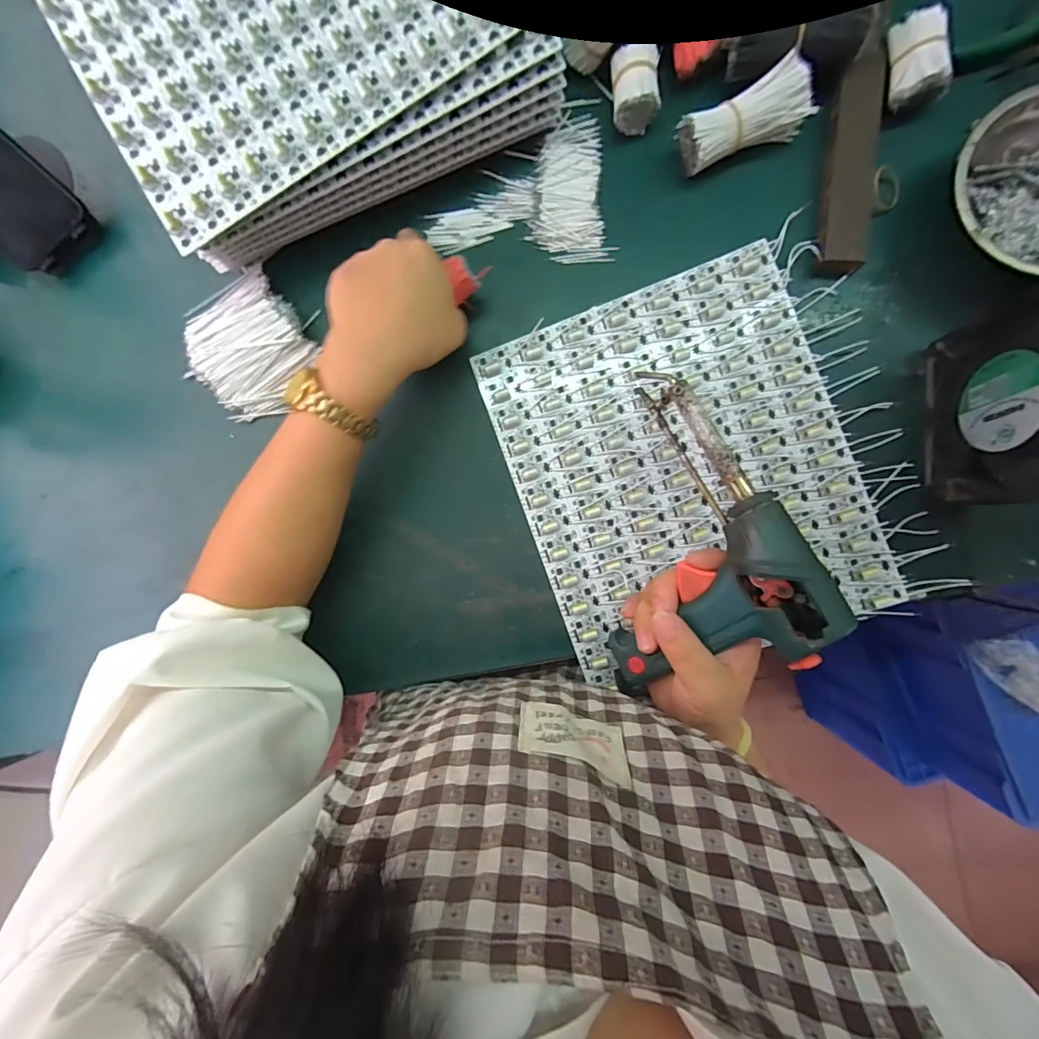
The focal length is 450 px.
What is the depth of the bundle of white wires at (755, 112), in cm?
32.6
